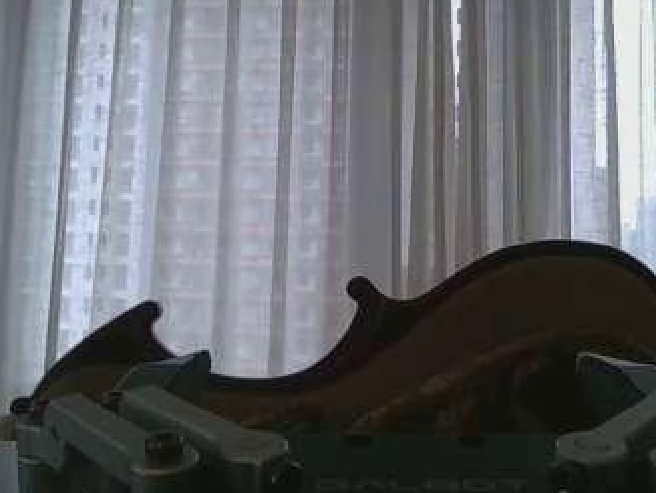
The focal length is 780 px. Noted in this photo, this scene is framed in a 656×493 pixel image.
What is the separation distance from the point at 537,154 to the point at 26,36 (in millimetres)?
1817

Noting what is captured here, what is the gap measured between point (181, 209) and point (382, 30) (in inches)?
35.64

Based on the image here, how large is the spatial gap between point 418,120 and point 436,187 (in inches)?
9.20

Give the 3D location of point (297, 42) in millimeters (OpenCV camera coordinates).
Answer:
(-103, -696, 2610)

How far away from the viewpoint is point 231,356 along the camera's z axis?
2582 millimetres

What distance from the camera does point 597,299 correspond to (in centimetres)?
183.0

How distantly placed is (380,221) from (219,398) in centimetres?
88.8

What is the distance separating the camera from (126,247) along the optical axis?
264.0 centimetres

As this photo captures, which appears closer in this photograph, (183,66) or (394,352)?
(394,352)

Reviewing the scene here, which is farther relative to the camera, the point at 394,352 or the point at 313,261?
the point at 313,261

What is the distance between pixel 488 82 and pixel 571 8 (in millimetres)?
379

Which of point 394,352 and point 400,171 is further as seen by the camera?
point 400,171

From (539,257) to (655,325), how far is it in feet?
1.009

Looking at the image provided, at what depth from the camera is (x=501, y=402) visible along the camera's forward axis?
163.5cm

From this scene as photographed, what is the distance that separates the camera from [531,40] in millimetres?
2536

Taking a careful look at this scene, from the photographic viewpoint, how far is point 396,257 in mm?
2541

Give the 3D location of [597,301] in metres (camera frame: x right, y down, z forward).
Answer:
(0.639, 0.128, 1.831)

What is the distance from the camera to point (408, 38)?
101.28 inches

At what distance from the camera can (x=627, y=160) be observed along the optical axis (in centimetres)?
247.7

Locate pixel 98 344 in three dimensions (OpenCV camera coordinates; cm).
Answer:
(-59.0, 25.1, 205.3)

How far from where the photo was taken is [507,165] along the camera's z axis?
252.5 cm
